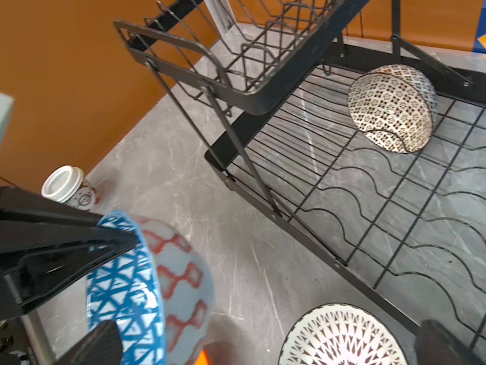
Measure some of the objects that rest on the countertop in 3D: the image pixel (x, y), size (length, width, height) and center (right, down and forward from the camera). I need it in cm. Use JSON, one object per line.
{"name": "white patterned plate", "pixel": [392, 113], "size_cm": [11.3, 2.7, 10.9], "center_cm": [18.9, -7.7, 35.9]}

